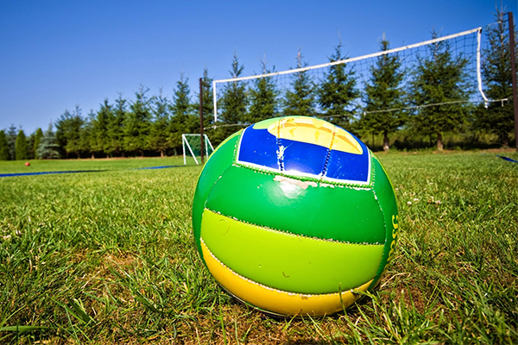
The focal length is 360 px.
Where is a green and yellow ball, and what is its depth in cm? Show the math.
Pixel: (294, 216)
Endpoints: (201, 175), (389, 258)
Size in pixels = sqrt((389 - 201)^2 + (258 - 175)^2) = 206 px
Real size: about 20.5 cm
Distance from the camera = focal length * real size / size in pixels = 360 * 20.5 / 206 = 35.8 cm
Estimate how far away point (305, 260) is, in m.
0.338
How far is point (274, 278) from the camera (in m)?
0.345
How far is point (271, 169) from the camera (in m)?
0.361
